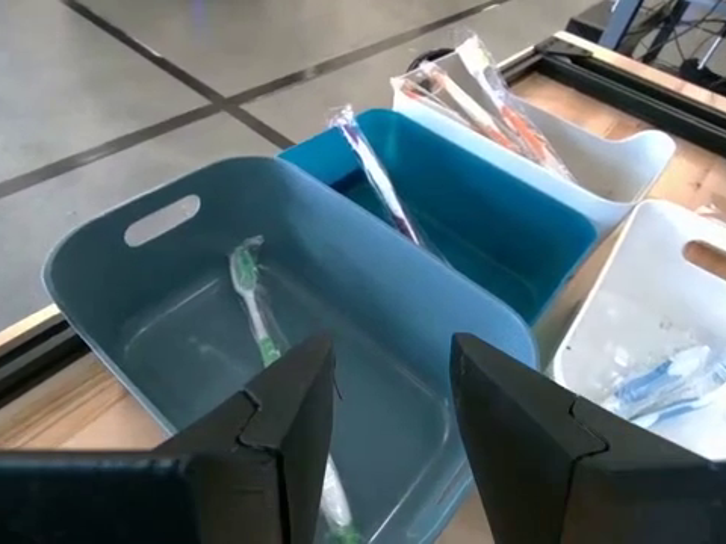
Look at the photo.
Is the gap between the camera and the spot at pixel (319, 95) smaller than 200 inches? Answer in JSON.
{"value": true}
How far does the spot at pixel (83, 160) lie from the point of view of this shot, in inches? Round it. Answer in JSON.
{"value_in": 67}
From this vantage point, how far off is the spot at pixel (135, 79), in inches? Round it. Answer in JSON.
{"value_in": 84}
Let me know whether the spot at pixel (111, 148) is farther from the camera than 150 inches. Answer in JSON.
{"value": false}
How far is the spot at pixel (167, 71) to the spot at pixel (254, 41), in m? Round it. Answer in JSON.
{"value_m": 0.57}
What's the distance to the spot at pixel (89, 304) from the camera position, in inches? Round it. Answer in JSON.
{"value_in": 9}
